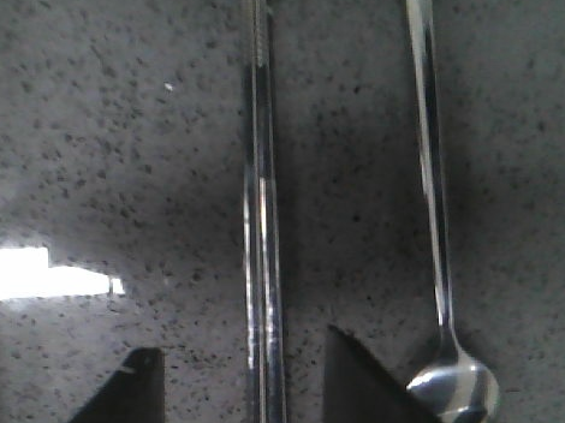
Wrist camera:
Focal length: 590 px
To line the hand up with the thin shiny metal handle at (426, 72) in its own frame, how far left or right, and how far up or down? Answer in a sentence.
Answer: The sideways and vertical offset from the gripper's axis to the thin shiny metal handle at (426, 72) is 0.056 metres to the right and 0.051 metres up.
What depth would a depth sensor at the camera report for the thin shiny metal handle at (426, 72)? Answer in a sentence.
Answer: From the lens, the thin shiny metal handle at (426, 72) is about 0.186 metres away.
